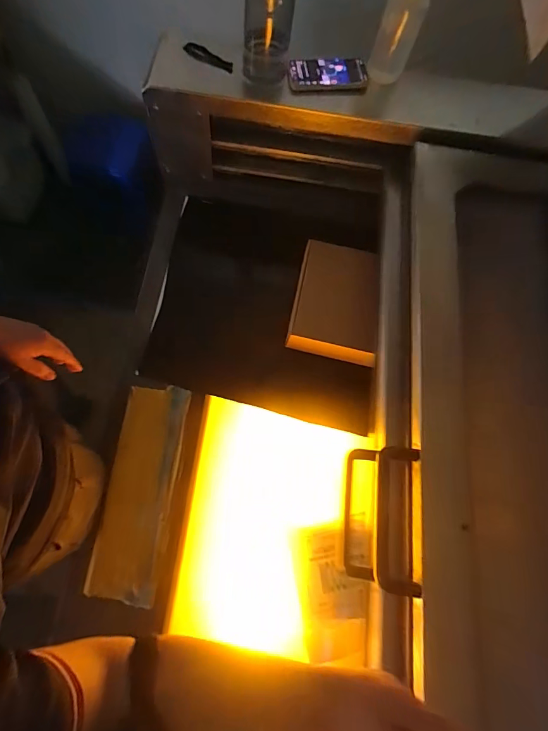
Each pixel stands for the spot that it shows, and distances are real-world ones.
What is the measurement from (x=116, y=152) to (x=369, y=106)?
1248 mm

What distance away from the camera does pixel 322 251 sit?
896 mm

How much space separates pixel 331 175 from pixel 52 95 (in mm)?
1290

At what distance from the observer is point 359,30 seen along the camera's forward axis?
1163 millimetres

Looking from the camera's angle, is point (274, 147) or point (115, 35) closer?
point (274, 147)

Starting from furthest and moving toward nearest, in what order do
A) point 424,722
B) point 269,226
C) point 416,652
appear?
1. point 269,226
2. point 416,652
3. point 424,722

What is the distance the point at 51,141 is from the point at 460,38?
159.6 cm

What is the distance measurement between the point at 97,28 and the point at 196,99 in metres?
0.954

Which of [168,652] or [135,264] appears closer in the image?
[168,652]

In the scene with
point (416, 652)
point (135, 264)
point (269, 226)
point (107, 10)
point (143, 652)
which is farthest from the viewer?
point (135, 264)

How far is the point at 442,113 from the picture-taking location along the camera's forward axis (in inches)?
29.59

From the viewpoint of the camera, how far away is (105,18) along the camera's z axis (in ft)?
3.946

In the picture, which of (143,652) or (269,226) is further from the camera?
(269,226)

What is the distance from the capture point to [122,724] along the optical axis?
336mm

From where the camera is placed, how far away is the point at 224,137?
810mm

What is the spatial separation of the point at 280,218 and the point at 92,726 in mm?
984

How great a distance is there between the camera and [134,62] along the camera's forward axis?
1315mm

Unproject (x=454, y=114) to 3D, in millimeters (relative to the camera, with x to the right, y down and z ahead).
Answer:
(365, -514, 752)

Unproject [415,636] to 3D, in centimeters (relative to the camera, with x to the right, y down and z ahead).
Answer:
(17.5, 33.6, 49.6)

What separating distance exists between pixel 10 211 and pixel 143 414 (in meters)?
1.550

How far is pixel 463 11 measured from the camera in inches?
43.70

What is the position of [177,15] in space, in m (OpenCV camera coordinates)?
(-0.323, -1.171, 1.167)

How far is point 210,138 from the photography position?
0.814 meters
